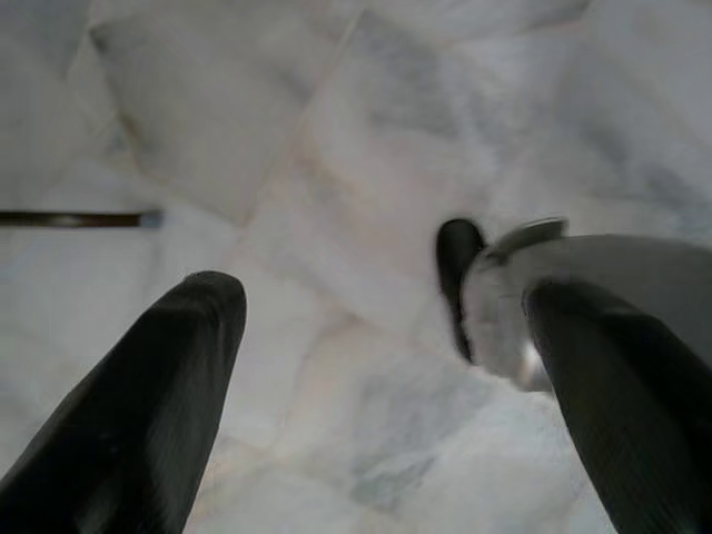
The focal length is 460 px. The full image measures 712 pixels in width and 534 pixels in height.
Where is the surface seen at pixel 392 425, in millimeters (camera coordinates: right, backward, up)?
(46, -624, -221)

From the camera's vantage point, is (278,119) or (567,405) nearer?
(567,405)

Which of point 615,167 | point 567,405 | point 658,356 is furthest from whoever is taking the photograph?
point 615,167

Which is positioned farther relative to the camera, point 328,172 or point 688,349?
point 328,172

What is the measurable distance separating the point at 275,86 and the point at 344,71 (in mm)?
93

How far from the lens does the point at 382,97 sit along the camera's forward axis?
584 mm

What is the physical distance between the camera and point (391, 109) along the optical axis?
0.585 m

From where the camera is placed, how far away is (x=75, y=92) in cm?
62.1

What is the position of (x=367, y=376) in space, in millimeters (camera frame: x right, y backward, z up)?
(12, -620, -152)

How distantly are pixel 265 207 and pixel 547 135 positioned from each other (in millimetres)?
382

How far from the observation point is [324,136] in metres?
0.594

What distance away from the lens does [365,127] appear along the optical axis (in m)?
0.589

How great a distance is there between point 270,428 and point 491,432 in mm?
308

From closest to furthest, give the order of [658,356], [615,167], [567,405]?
[658,356] < [567,405] < [615,167]

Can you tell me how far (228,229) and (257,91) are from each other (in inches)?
7.41

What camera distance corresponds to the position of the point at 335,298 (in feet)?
2.012

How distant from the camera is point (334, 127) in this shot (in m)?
0.592

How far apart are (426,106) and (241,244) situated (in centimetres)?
30.7

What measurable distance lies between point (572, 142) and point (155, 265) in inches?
23.04

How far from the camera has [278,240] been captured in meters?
0.611

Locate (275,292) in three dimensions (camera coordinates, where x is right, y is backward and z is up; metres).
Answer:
(-0.115, -0.618, -0.035)

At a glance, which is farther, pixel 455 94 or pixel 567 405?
pixel 455 94

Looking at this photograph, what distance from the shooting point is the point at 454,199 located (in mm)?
591
